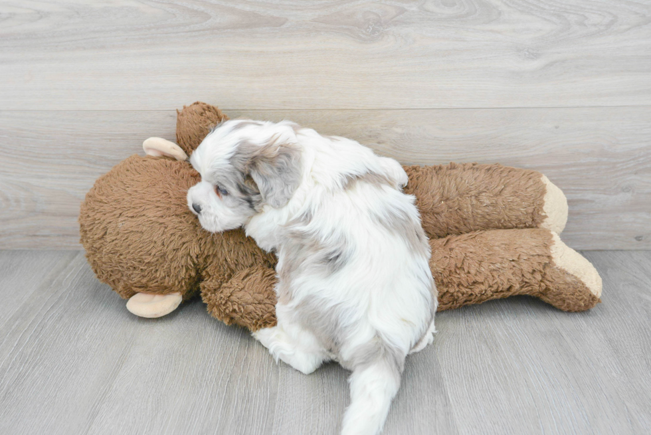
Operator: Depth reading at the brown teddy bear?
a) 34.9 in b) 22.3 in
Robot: b
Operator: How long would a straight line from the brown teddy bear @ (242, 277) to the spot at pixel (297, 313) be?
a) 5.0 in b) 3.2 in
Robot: b
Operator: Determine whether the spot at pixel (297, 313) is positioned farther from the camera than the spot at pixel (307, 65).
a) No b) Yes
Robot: a
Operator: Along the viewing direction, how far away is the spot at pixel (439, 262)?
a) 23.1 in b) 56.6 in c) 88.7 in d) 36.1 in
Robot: a
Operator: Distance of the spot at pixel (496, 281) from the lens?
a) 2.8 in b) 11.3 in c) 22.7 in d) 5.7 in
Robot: c
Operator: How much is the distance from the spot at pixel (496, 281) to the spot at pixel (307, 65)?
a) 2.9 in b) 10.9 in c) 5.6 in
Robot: b
